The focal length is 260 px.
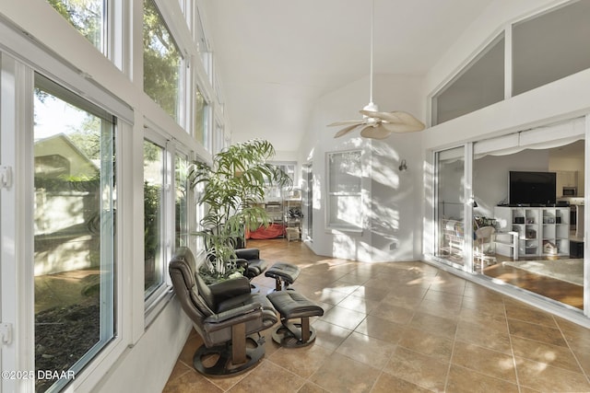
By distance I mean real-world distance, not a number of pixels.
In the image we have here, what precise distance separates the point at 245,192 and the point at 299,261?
2.79m

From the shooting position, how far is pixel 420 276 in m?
4.44

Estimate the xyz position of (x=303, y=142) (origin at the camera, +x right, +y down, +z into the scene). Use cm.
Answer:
(28, -175, 838)

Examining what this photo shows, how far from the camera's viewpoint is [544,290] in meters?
3.42

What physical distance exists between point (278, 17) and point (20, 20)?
3.59 m

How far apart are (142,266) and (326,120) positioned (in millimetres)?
5186

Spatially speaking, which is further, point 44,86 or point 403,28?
point 403,28

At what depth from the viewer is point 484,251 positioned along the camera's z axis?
4.30 meters

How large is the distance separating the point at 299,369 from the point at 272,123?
6919 millimetres

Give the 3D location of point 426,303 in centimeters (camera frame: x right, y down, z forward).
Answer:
(170, 138, 337)

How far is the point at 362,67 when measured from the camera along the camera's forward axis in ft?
16.4

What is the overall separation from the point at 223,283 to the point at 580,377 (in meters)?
3.05

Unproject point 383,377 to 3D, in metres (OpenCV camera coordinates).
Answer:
(0.68, 1.40, 2.01)

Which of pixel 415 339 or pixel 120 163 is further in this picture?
pixel 415 339

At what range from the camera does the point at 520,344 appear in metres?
2.43

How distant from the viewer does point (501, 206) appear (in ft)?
15.2

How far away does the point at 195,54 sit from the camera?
2.90 m

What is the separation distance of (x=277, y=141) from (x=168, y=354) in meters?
7.87

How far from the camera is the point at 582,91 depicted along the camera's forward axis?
262 cm

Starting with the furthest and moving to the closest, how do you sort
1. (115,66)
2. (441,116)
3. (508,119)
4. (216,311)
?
(441,116), (508,119), (216,311), (115,66)

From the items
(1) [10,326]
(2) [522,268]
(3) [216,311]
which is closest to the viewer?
(1) [10,326]

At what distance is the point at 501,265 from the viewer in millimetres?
4242

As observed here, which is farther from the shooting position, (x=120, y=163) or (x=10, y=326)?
(x=120, y=163)
